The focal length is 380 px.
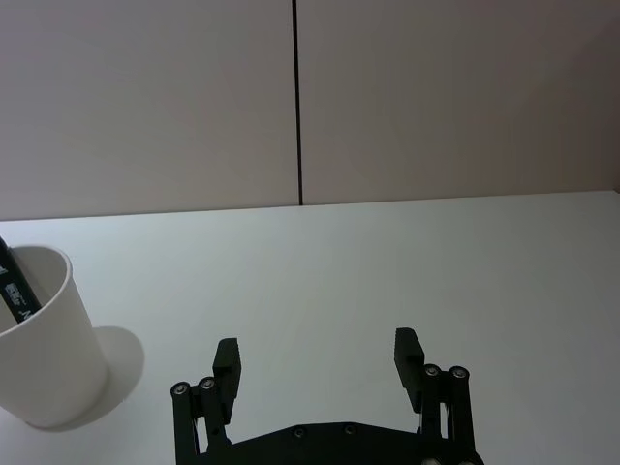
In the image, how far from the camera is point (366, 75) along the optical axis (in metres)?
0.38

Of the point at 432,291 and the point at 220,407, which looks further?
the point at 432,291

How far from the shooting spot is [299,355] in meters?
0.32

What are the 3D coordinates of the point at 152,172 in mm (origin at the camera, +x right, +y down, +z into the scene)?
(-183, -70, 445)

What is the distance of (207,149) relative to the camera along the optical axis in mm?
429

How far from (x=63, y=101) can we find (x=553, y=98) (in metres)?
0.52

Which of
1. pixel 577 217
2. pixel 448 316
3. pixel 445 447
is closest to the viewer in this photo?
pixel 445 447

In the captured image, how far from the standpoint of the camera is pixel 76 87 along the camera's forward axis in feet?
1.25

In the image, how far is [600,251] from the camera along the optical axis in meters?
0.41

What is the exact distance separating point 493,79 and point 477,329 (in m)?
0.25

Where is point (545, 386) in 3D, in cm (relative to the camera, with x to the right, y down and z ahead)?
(18.8, 12.2, 30.0)

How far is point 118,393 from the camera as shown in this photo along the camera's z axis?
29.4 centimetres

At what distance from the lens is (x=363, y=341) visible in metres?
0.33

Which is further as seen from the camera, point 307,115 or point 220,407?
point 307,115

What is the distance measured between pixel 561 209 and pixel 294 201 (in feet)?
1.07

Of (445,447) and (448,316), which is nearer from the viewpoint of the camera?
(445,447)

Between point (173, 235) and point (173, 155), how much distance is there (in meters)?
0.09

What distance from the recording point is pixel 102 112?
0.40 m

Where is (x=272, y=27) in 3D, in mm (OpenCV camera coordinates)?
(-34, -192, 355)

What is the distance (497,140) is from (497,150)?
0.01m

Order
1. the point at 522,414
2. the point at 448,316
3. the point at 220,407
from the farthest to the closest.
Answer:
the point at 448,316 → the point at 522,414 → the point at 220,407

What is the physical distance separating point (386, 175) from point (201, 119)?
220mm

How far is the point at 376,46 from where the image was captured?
0.37 meters
